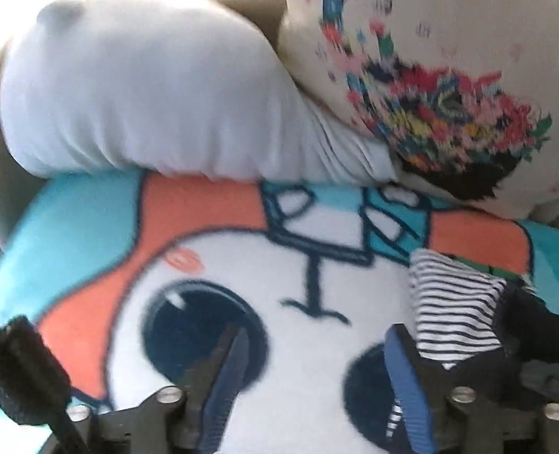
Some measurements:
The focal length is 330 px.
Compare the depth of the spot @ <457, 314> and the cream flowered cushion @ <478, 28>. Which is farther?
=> spot @ <457, 314>
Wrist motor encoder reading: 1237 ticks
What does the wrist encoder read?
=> The wrist encoder reads 1237 ticks.
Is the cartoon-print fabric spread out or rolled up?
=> The cartoon-print fabric is spread out.
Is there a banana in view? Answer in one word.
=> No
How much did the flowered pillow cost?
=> Can't tell from the photo.
